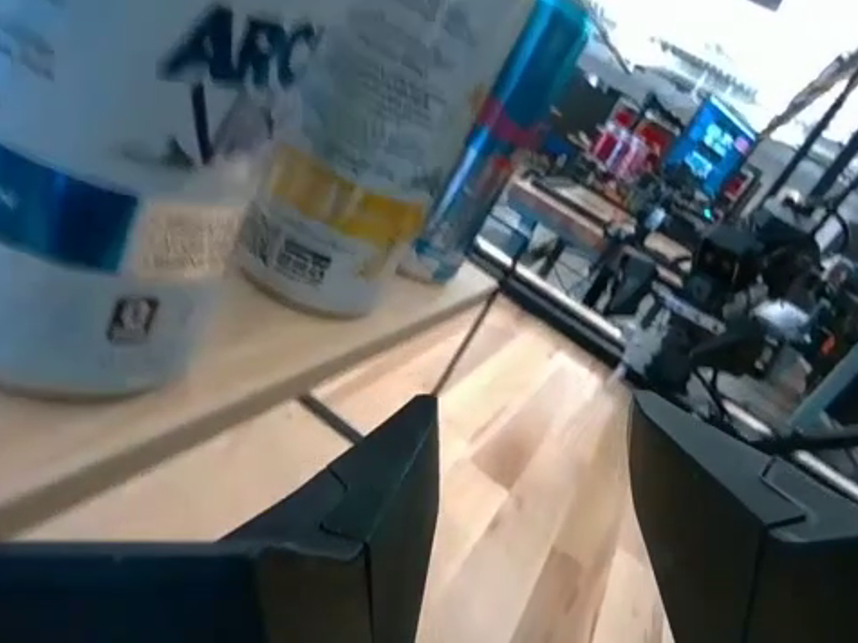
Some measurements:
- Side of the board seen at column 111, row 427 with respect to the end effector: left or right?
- The board seen at column 111, row 427? left.
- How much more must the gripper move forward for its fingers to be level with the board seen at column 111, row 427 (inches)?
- Roughly 0.5 inches.
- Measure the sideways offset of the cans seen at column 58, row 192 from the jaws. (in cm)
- Best guess: 8.0 centimeters to the left.
